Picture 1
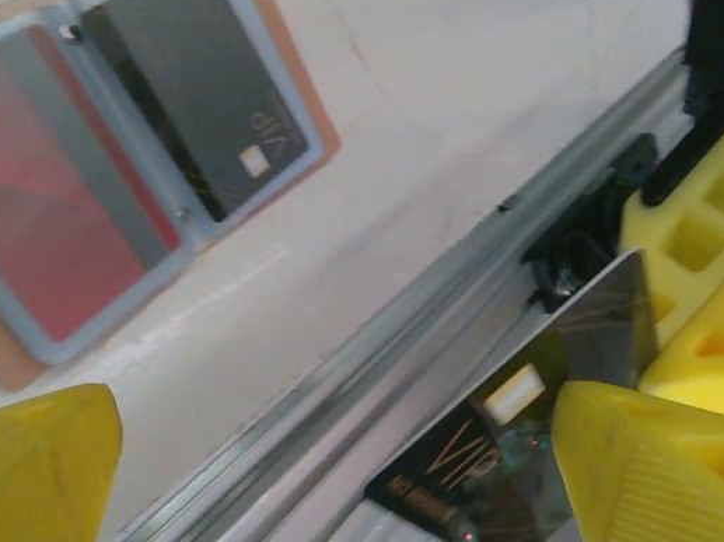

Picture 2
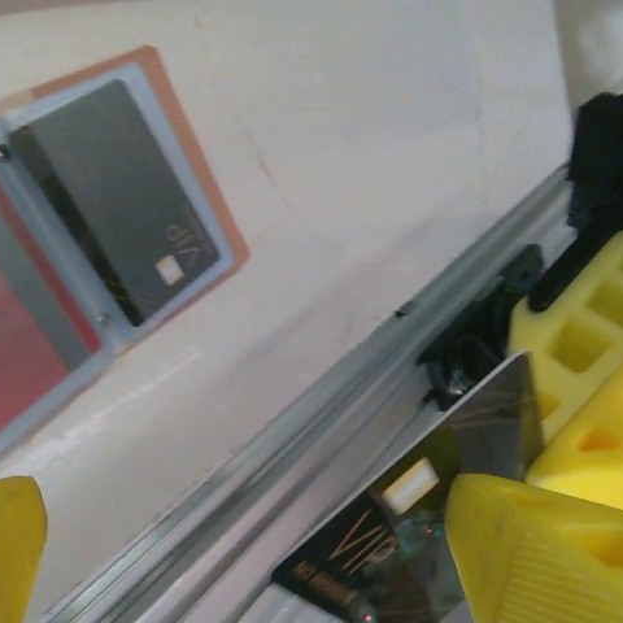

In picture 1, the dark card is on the left.
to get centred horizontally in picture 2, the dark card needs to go right.
